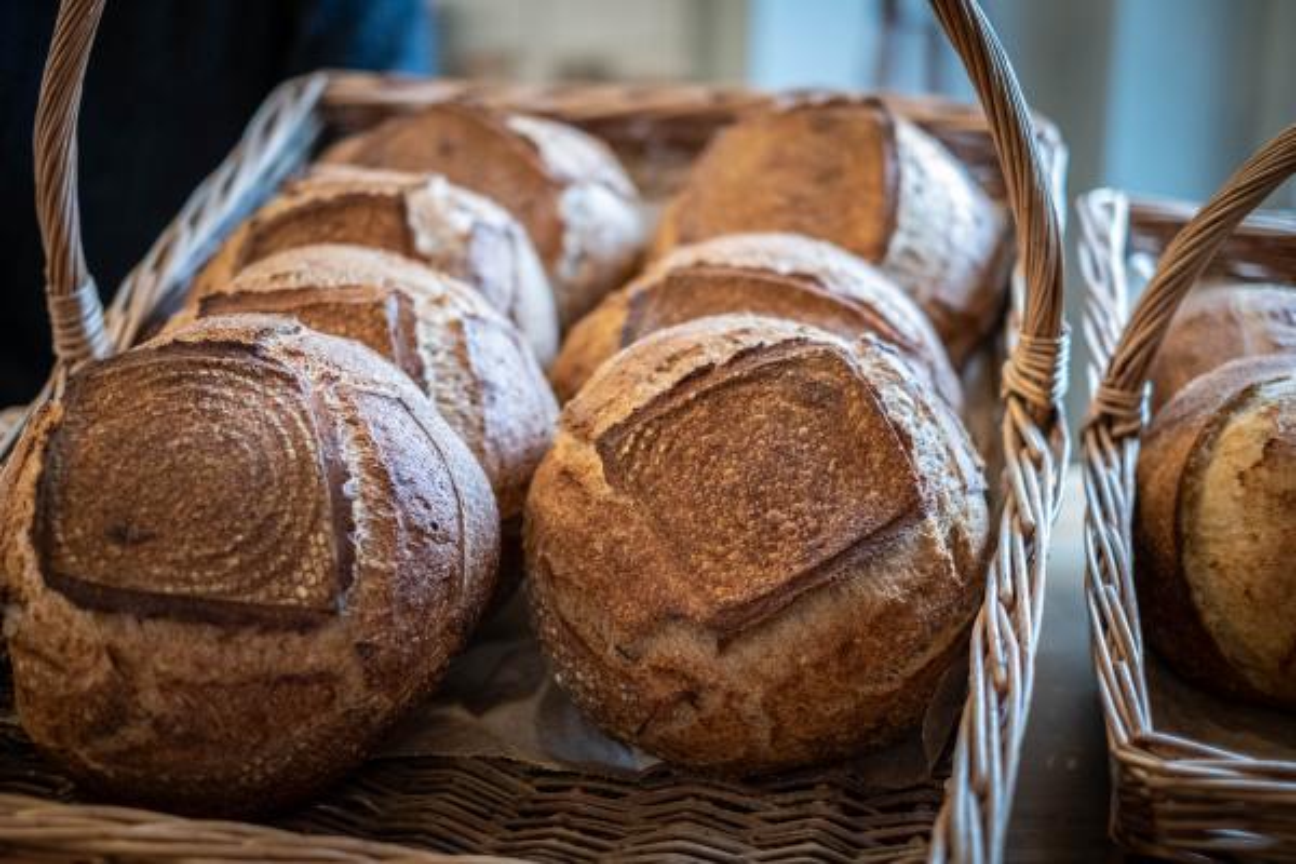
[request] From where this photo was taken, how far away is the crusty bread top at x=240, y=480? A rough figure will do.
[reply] ~907 mm.
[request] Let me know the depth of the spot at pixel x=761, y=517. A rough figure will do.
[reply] ~936 mm.
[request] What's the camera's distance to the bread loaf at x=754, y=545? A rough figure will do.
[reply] ~932 mm.
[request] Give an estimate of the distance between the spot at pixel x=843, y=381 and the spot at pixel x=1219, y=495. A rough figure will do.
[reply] ~196 mm.
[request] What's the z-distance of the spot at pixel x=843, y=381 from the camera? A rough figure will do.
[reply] ~969 mm.
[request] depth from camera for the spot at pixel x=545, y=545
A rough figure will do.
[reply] ~985 mm.
